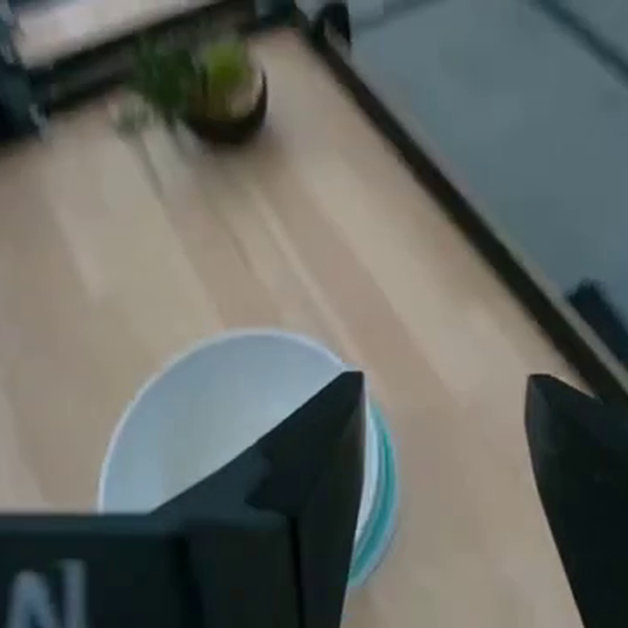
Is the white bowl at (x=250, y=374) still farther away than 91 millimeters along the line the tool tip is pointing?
yes
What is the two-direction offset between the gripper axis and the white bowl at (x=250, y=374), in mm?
94 millimeters left / 106 millimeters down
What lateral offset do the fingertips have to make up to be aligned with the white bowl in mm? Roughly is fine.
94 millimeters left
